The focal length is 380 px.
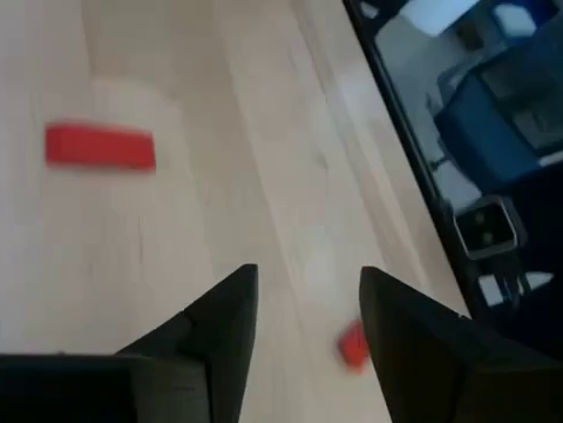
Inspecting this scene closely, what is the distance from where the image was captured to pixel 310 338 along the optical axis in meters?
0.222

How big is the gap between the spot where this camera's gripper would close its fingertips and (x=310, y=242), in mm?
145

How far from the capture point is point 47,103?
0.608ft

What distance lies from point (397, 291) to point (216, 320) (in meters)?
0.042

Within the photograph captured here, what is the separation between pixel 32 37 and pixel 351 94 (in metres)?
0.264

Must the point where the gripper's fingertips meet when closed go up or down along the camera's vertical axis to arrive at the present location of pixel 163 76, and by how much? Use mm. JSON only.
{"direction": "up", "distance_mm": 105}

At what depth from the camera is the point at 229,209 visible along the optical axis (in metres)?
0.226

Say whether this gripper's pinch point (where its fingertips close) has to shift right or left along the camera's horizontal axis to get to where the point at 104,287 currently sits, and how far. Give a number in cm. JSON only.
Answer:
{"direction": "left", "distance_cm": 8.6}

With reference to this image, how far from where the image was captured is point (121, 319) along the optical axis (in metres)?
0.166

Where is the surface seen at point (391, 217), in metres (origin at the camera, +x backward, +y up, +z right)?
(-0.323, -0.006, 0.092)

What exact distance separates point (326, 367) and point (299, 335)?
2.5 cm

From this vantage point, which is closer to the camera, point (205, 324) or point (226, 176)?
point (205, 324)

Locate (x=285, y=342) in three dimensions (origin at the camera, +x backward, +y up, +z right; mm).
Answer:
(-211, -73, 2)

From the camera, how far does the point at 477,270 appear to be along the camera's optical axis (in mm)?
347

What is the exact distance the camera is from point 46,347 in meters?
0.145

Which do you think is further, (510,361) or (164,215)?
(164,215)

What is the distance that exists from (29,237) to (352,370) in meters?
0.188

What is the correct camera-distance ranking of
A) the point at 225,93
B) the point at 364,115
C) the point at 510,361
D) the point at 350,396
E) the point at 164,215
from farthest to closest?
the point at 364,115 → the point at 225,93 → the point at 350,396 → the point at 164,215 → the point at 510,361

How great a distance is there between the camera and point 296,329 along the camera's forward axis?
219mm

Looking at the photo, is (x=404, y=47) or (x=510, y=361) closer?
(x=510, y=361)

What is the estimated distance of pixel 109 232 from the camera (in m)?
0.178

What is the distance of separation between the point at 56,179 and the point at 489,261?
0.342m

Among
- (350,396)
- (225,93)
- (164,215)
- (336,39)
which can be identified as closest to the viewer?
(164,215)

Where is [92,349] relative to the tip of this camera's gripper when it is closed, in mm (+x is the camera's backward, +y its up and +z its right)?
(-44, -37, -86)

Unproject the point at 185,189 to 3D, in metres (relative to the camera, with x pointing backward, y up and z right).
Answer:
(-0.213, 0.012, -0.054)

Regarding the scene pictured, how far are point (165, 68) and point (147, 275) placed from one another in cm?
13.6

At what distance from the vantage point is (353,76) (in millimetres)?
384
